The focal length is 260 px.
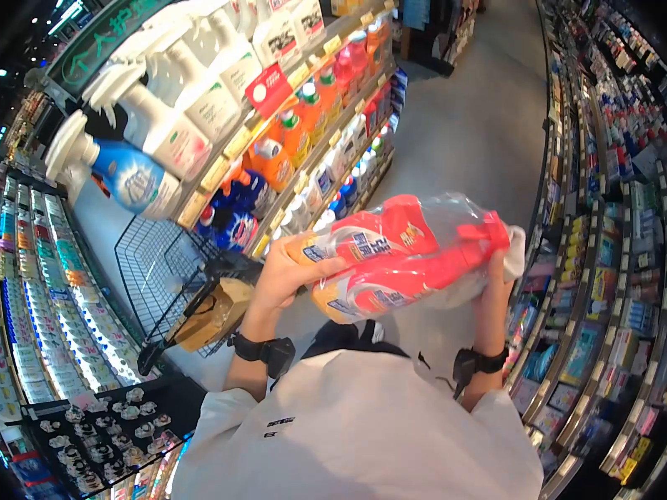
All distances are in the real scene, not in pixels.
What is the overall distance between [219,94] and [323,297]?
377 millimetres

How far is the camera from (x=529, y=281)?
120.8 cm

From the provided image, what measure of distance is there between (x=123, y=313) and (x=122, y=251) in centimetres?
116.8

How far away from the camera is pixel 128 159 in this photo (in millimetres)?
272

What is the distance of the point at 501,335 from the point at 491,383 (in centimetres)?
9.7

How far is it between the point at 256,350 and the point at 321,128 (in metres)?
0.644

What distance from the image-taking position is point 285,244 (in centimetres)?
33.7

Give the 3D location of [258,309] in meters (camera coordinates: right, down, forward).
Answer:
(-0.101, 0.080, 0.329)

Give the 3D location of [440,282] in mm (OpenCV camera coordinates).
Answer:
(136, 41, 303)

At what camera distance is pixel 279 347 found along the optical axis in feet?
1.100

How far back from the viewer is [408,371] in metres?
0.406

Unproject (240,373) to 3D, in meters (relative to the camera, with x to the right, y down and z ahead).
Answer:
(-0.142, 0.187, 0.340)

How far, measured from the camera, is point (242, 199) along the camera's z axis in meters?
0.637

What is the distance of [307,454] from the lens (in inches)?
7.62

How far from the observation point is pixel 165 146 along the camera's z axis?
1.049ft

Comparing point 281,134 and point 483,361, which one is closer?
point 483,361

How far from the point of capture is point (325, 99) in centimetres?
65.2

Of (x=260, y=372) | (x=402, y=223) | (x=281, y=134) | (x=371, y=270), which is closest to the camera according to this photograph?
(x=402, y=223)

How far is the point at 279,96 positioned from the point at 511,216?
219.5 cm

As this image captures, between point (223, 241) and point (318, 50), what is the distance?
546 millimetres

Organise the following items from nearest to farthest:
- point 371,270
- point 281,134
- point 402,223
point 402,223
point 371,270
point 281,134

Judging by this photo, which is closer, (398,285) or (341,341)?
(398,285)
